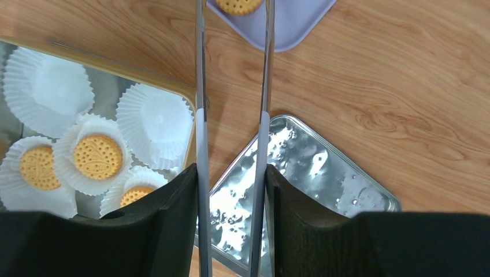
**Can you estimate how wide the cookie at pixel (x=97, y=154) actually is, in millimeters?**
Approximately 50mm.

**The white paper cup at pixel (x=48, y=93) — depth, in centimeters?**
Approximately 24.6cm.

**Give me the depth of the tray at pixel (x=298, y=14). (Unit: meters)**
0.229m from the camera.

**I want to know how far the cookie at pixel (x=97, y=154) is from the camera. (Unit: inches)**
Estimated at 10.0in.

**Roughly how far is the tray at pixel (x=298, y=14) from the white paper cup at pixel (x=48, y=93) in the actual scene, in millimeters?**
My estimate is 257mm.

